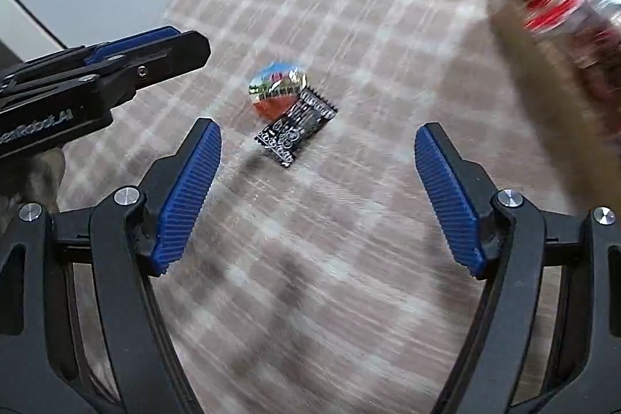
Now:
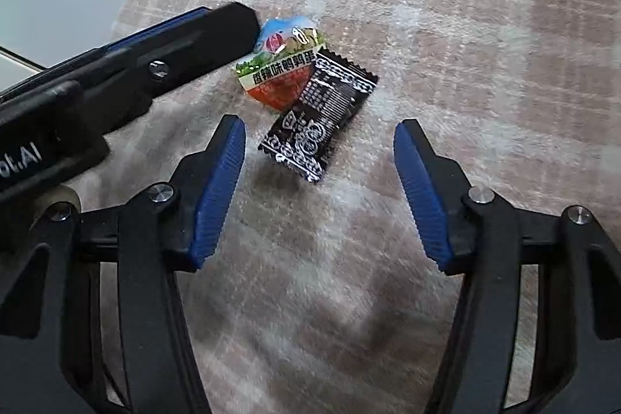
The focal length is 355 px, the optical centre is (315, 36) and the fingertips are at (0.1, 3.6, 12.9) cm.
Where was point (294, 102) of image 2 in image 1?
[282, 115]
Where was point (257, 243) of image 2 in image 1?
[238, 204]
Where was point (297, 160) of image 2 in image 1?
[277, 150]
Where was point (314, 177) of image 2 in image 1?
[286, 163]
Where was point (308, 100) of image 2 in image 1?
[291, 115]
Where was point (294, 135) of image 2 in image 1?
[279, 134]
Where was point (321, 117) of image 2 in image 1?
[298, 126]
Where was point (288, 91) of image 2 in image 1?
[279, 108]
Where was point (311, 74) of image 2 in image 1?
[296, 101]
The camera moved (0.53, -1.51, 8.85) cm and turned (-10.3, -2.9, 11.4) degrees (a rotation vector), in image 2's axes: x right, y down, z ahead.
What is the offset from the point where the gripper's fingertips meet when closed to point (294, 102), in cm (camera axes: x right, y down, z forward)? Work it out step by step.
In image 1: (282, 115)
Lens distortion: small
Corrected for the turn = (282, 115) rotated by (10.3, 2.9, -11.4) degrees = (310, 53)
Disparity in y = 53 - 102 = -49 px
Pixels from centre = 53 - 36 = 17 px
Depth = (focal length × move down - pixels from centre × move ahead) / disparity = (355 × (-1.51) - 17 × 8.85) / (-49) = (-536.05 - 150.45) / (-49) = -686.5 / (-49) = 14.0 cm
Right of the camera = (x - centre x) × depth / focal length = (294 - 315) × 14.0 / 355 = -0.8 cm
Down from the camera = (y - centre y) × depth / focal length = (102 - 36) × 14.0 / 355 = 2.6 cm
Offset = (right, down, depth) - fingertips = (-0.8, 2.6, 14.0) - (0.1, 3.6, 12.9) = (-0.9, -1.0, 1.1) cm
Between the fingers? maybe
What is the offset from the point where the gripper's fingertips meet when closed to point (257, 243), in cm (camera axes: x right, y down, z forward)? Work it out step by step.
In image 1: (238, 204)
Lens distortion: large, but it has little effect on this depth
Corrected for the turn = (238, 204) rotated by (10.3, 2.9, -11.4) degrees = (287, 140)
Disparity in y = 140 - 243 = -103 px
Pixels from centre = 140 - 36 = 104 px
Depth = (focal length × move down - pixels from centre × move ahead) / disparity = (355 × (-1.51) - 104 × 8.85) / (-103) = (-536.05 - 920.4) / (-103) = -1456.45 / (-103) = 14.1 cm
Right of the camera ≈ -2.7 cm
Down from the camera ≈ 9.5 cm
Offset = (right, down, depth) - fingertips = (-2.7, 9.5, 14.1) - (0.1, 3.6, 12.9) = (-2.8, 5.9, 1.2) cm
Between the fingers? no
